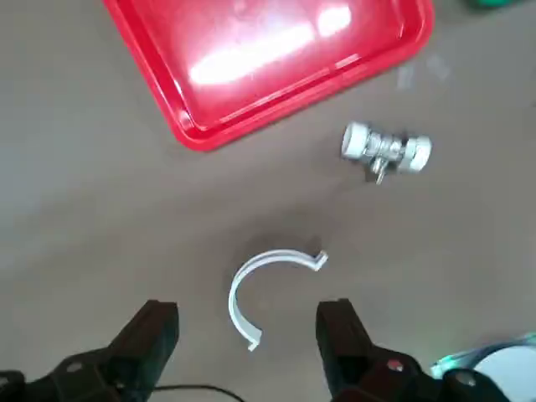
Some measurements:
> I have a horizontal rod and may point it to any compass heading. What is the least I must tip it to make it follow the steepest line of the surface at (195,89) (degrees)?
1
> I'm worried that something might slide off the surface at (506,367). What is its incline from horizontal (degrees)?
1
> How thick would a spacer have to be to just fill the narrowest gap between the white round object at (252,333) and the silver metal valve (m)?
0.121
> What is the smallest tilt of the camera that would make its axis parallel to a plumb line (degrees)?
17
